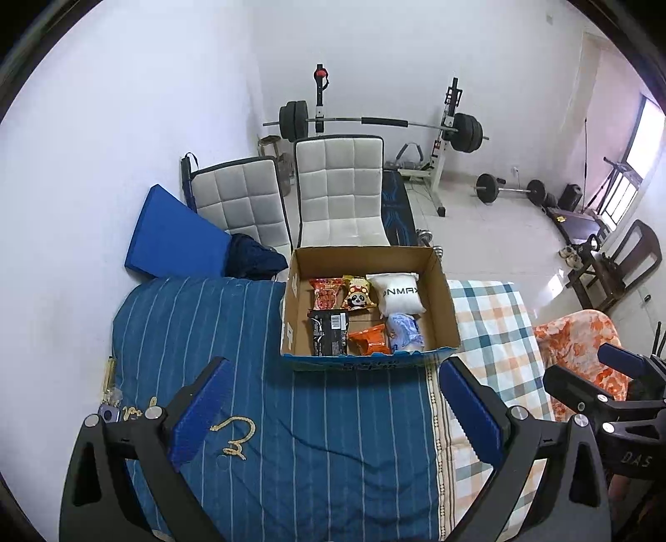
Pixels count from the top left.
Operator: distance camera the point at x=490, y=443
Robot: 6.2 cm.
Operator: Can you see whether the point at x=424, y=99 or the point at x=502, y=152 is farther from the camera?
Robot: The point at x=502, y=152.
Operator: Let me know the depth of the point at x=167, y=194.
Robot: 69.4 cm.
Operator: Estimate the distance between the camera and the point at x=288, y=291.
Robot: 52.2 cm.
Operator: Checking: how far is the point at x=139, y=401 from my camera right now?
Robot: 42.7 cm.
